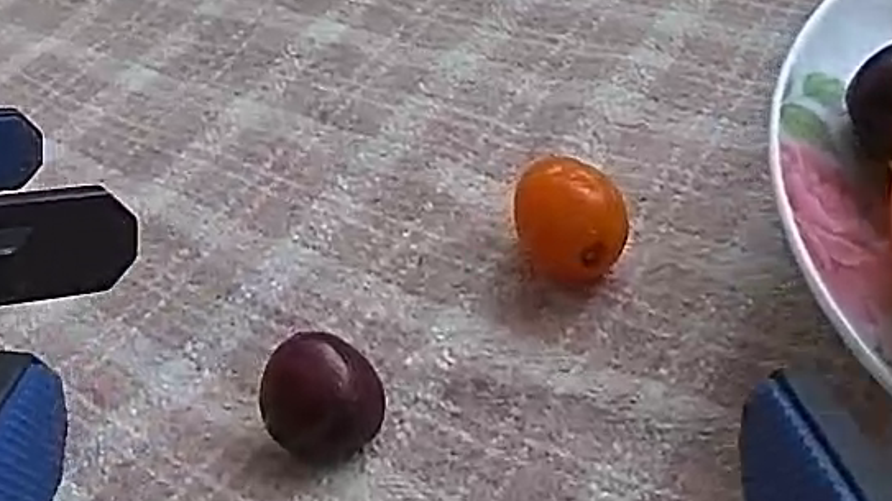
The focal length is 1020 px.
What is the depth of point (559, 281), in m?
0.22
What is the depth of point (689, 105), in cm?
24.9
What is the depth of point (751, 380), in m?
0.18
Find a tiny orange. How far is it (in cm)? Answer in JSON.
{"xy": [572, 219], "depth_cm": 20.5}
